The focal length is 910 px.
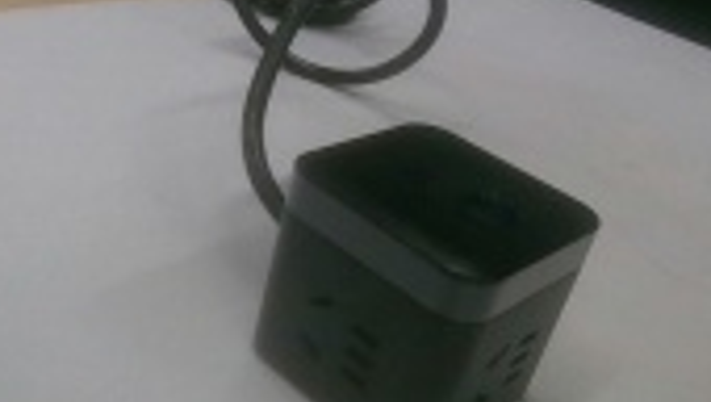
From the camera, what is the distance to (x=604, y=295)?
12.37 inches

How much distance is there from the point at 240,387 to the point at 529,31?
0.377m

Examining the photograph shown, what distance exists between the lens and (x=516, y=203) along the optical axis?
22.7 centimetres

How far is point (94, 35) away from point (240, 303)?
0.196 metres

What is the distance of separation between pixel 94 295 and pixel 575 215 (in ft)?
0.420

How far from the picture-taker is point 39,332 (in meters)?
0.227

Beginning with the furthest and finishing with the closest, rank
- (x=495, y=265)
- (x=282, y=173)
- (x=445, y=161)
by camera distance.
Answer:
(x=282, y=173) > (x=445, y=161) > (x=495, y=265)

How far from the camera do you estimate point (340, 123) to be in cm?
38.3

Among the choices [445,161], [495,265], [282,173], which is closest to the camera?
[495,265]

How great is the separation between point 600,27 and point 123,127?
1.167 ft

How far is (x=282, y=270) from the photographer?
22.6 cm

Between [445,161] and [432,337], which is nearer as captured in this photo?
[432,337]

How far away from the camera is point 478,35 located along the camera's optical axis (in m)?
0.527

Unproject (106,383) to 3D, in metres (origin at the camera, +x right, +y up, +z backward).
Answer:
(-0.062, -0.045, -0.218)

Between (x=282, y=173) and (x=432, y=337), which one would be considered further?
(x=282, y=173)

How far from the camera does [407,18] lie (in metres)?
0.525

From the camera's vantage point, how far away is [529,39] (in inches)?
21.11

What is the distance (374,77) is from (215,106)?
0.251 feet

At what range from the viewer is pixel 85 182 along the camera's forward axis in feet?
0.969

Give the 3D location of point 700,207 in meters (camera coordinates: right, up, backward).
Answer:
(0.139, -0.003, -0.394)

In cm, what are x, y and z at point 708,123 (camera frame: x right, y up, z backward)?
(17.4, 3.8, -48.3)

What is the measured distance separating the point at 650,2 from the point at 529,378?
704 millimetres
